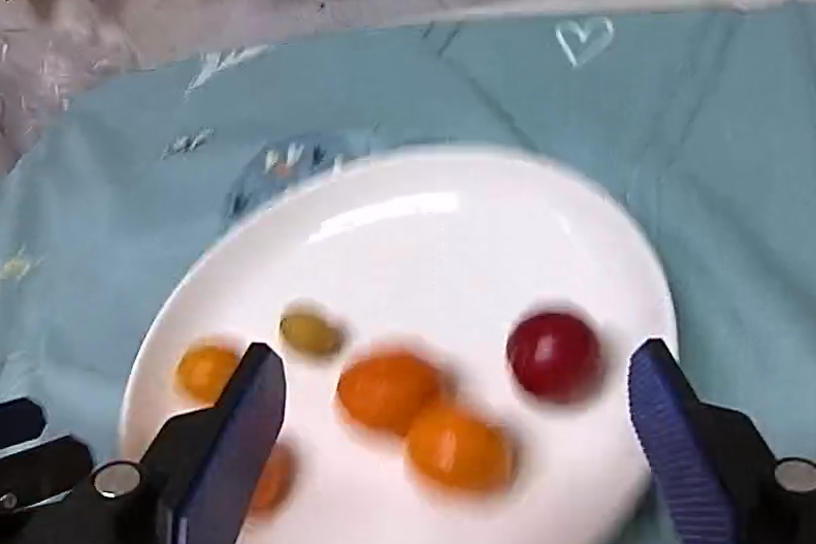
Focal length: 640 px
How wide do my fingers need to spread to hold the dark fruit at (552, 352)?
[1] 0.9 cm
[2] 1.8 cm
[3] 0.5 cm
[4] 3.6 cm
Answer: [4] 3.6 cm
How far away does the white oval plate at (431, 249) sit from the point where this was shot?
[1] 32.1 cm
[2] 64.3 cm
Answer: [1] 32.1 cm
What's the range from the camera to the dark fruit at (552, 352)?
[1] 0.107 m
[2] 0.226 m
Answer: [2] 0.226 m
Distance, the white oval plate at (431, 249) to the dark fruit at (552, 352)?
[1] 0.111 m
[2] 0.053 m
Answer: [1] 0.111 m
